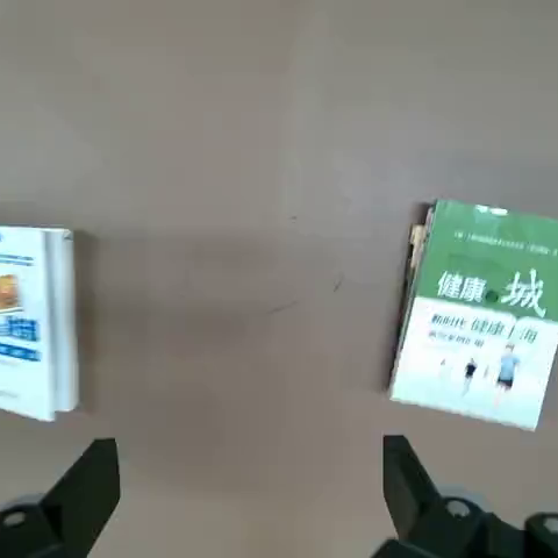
[request] Which way is the book at (493, 272) from the fingertips, left or right, and how far? Report lengths in millimeters.
[reply] Just about 249 mm to the right.
[request] Along the tool's pointing axis, how far past the tip is the book at (493, 272)? Report lengths in millimeters.
[reply] Roughly 356 mm ahead of the tips.
